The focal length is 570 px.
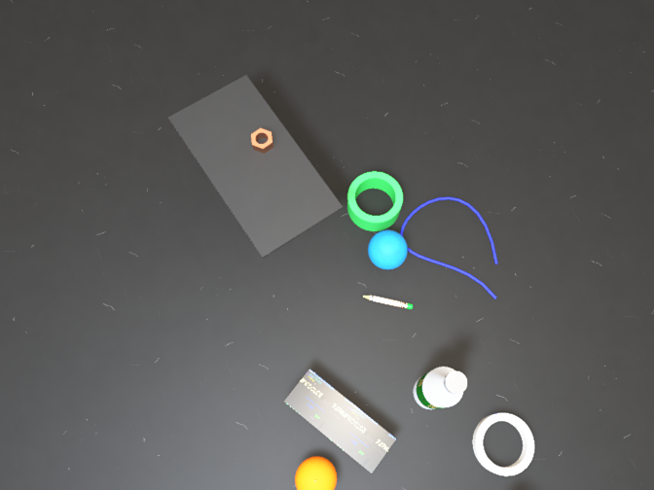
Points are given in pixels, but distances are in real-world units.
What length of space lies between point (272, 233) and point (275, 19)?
22.91 inches

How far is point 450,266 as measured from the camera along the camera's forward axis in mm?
1045

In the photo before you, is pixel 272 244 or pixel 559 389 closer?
pixel 272 244

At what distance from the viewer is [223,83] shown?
3.861ft

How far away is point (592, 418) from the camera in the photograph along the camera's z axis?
3.153 feet

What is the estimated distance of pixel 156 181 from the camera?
111.2 centimetres

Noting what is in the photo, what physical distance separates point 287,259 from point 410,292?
0.773 ft

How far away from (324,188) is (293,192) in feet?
0.16

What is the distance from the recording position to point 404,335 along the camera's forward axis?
1.01 metres

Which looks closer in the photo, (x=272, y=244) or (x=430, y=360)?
(x=272, y=244)

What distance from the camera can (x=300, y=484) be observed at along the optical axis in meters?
0.89

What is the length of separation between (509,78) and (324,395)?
75.6 centimetres

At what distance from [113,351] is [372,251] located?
19.03 inches

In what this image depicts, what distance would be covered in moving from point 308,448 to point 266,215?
1.316 feet

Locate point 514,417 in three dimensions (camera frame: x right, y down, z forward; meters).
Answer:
(0.318, 0.294, 0.942)

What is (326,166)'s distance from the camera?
1116mm

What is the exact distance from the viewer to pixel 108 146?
1137mm

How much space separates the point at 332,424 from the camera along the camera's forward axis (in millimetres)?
907

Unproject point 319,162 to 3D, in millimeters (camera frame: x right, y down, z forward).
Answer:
(-14, -162, 1119)

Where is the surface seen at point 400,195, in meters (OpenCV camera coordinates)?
(0.136, -0.091, 1.043)
